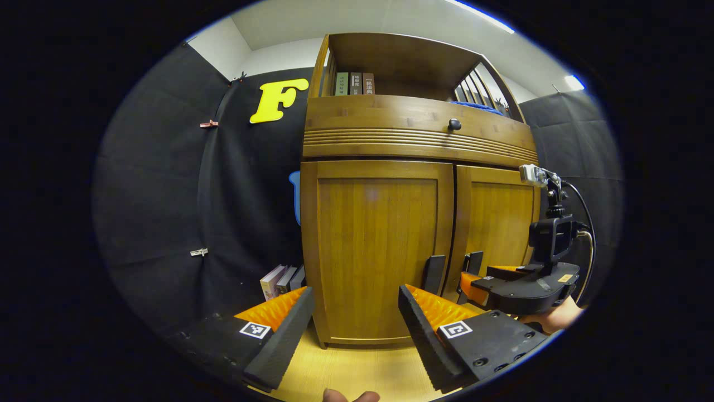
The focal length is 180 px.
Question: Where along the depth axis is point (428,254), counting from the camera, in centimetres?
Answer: Around 30.9 centimetres

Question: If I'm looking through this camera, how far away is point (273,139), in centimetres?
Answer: Around 70.8 centimetres

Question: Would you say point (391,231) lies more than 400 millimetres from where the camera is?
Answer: No

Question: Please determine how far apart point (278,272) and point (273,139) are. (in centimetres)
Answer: Around 64.0 centimetres

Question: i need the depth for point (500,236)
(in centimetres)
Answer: Around 29.0 centimetres

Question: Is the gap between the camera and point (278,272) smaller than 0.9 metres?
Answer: Yes

